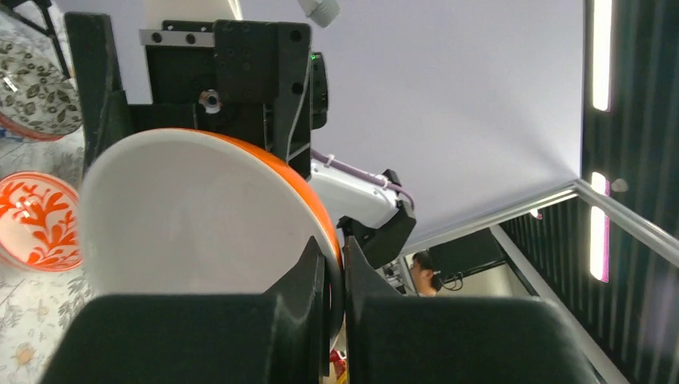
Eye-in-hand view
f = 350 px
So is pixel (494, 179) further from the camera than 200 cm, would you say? nope
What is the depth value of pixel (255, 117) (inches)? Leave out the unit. 9.1
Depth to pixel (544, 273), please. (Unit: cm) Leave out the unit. 374.5
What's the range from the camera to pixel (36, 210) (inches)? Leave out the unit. 15.7
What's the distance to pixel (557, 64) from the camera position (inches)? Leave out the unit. 31.9
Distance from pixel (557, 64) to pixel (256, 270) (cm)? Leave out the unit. 92.1
